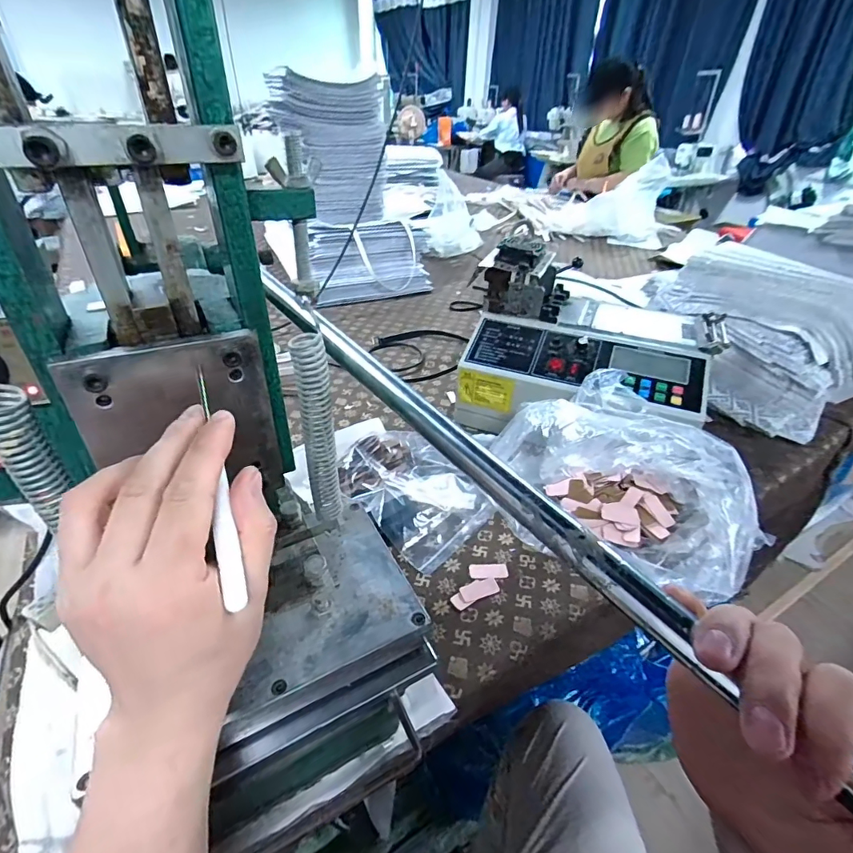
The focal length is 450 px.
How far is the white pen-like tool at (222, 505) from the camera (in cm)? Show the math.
Edges: (198, 368), (237, 612)
Real span across the line of sight ≈ 12.8 cm
Apparent span = sqrt((237 - 198)^2 + (612 - 368)^2) = 247 px
Distance from the camera = focal length * real span / apparent span = 450 * 12.8 / 247 = 23.3 cm
